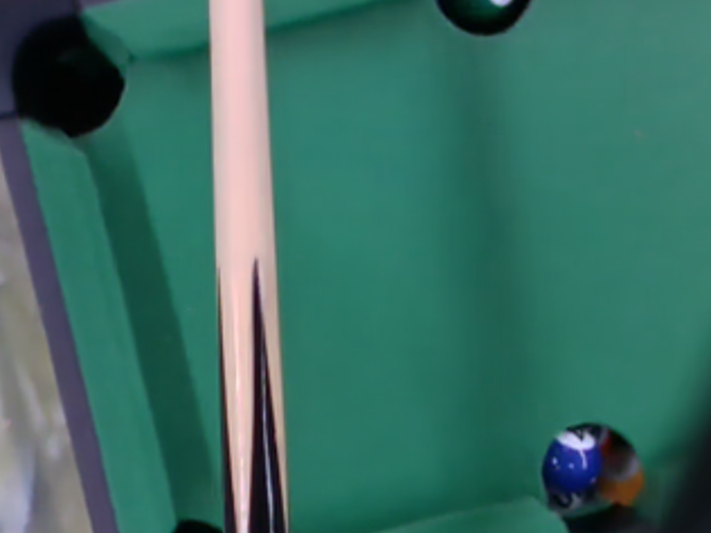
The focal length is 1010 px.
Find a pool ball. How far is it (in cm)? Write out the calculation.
Location: (570, 471)
Edges: (543, 472), (601, 472)
Size in pixels = 601 - 543 = 58 px
Real size ~ 2.0 cm
Distance = focal length * real size / size in pixels = 1010 * 2.0 / 58 = 34.8 cm
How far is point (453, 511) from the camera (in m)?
0.360
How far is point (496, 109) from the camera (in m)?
0.350
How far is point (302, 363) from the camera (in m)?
0.356
